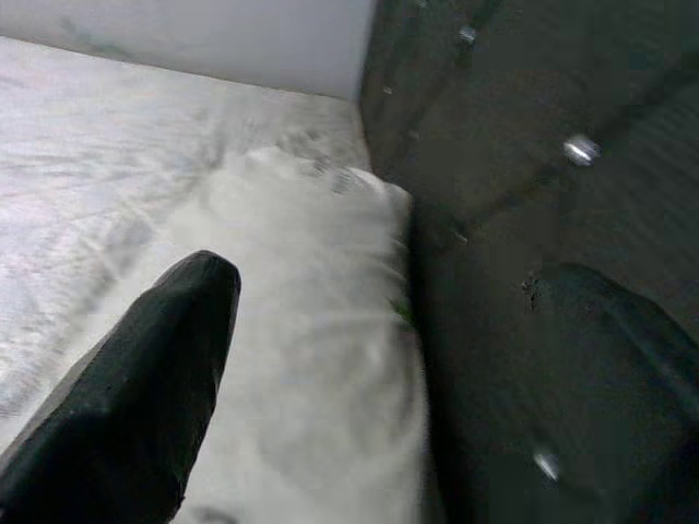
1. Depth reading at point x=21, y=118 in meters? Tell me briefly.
Maybe 0.887 meters.
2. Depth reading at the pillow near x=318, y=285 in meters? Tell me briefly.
Maybe 0.412 meters.
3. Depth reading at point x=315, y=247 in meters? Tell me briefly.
Maybe 0.455 meters.
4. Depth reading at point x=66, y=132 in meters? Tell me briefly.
Maybe 0.877 meters.
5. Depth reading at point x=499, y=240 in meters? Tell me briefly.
Maybe 0.413 meters.
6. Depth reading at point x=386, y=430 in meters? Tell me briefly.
Maybe 0.332 meters.
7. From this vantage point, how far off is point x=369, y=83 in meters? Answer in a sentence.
It's roughly 1.139 meters from the lens.
